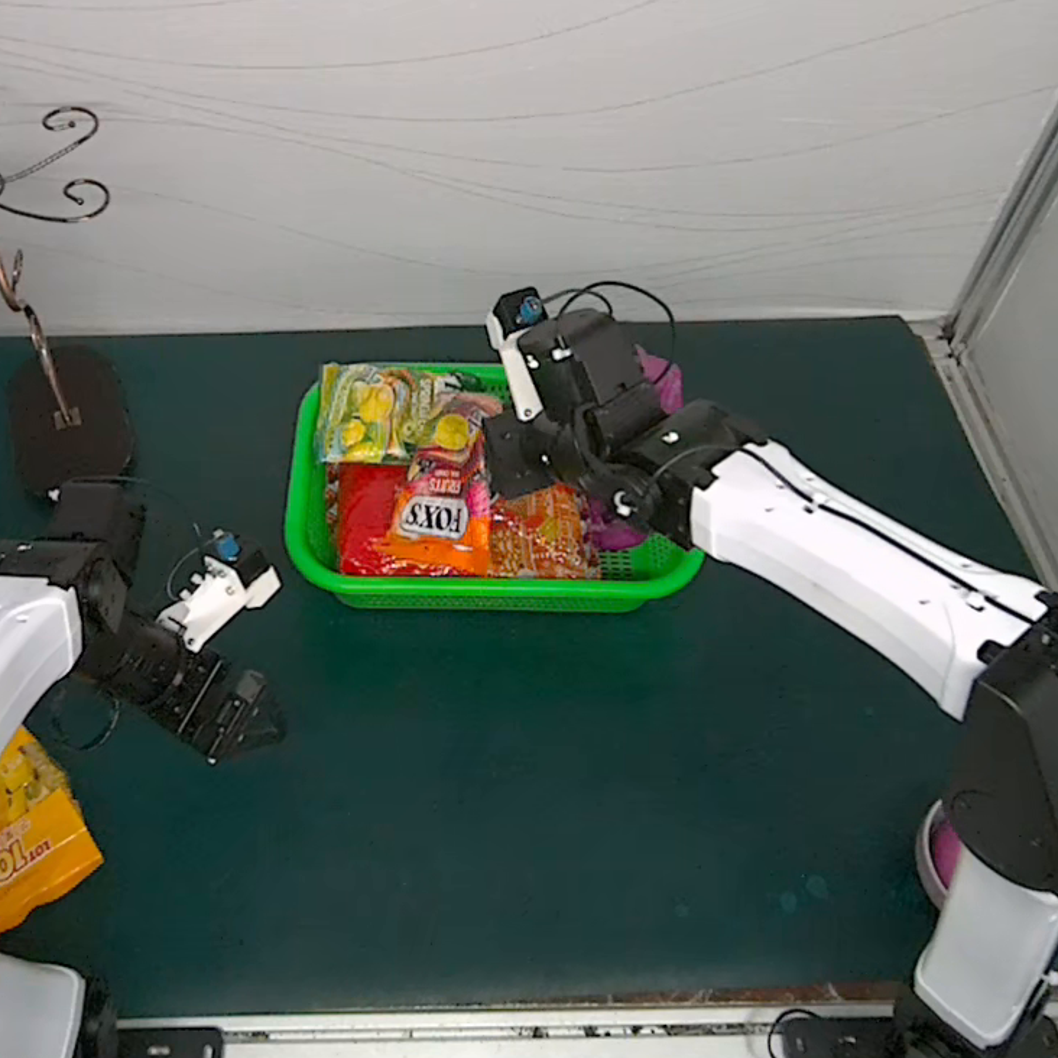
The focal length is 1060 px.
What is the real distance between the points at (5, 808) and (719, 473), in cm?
60.6
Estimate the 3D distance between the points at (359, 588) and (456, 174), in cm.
47.9
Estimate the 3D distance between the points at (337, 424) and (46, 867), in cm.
44.4
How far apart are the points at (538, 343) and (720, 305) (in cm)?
58.0
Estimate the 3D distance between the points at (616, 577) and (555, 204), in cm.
45.1
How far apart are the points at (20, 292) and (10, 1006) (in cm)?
61.3
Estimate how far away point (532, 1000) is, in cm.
79.0
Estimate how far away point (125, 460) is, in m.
1.099
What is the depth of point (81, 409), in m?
1.140
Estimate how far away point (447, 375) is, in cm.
105.2
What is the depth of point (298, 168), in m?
1.100
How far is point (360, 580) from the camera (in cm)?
91.9
